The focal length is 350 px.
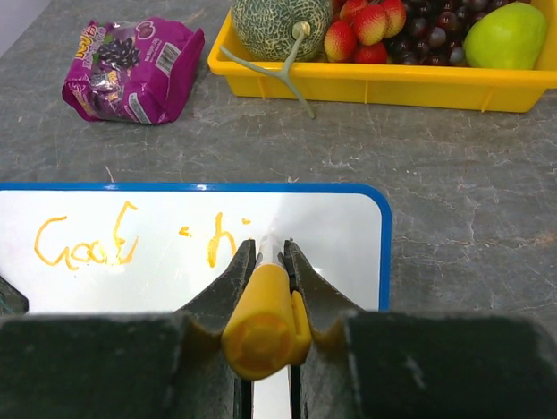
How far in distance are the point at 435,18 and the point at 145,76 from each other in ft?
1.13

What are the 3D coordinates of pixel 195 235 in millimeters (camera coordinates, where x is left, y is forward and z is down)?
(56, 234, 17)

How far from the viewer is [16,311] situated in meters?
0.26

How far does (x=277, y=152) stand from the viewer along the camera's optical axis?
40.7 cm

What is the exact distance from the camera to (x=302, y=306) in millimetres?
83

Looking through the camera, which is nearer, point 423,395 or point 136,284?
point 423,395

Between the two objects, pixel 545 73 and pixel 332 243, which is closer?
pixel 332 243

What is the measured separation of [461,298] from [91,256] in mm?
303

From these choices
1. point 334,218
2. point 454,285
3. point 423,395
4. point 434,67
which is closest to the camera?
point 423,395

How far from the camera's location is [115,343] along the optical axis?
0.03 metres

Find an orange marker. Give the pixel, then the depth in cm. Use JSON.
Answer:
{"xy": [264, 316], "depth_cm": 6.9}

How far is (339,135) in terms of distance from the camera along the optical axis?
404 millimetres

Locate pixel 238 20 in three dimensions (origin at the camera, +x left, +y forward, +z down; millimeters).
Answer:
(46, 396, -216)

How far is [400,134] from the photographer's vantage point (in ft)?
1.28

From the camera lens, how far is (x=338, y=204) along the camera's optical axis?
0.21 meters

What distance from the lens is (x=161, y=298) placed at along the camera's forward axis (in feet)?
0.79

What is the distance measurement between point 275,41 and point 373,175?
184 mm

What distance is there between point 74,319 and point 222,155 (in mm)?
395
